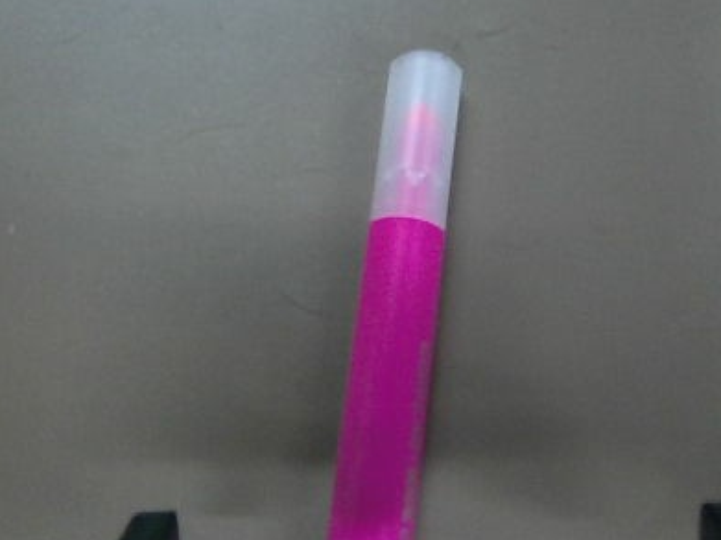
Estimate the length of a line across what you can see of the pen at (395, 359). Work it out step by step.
True span ≈ 1.5 cm
Endpoints: (352, 354), (429, 364)
Span in the image = sqrt((429 - 352)^2 + (364 - 354)^2) = 78 px
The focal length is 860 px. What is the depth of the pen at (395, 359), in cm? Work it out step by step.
Depth = focal length * true span / span in the image = 860 * 1.5 / 78 = 16.5 cm
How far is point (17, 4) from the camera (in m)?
0.194
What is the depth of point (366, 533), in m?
0.154
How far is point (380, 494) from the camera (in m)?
0.156
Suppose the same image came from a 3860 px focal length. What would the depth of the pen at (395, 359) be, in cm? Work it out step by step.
Depth = focal length * true span / span in the image = 3860 * 1.5 / 78 = 74.2 cm
